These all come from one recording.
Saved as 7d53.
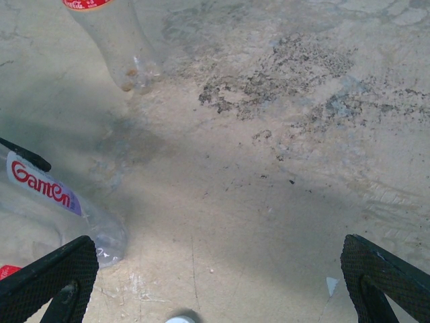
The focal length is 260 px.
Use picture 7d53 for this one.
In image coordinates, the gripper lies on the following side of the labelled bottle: right.
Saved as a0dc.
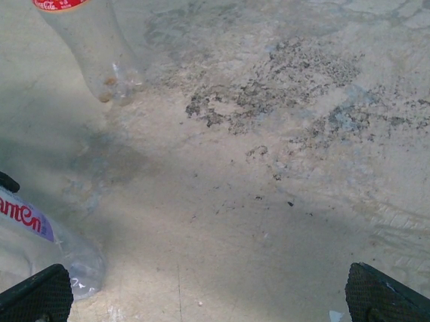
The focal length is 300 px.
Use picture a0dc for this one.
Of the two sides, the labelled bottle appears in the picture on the left.
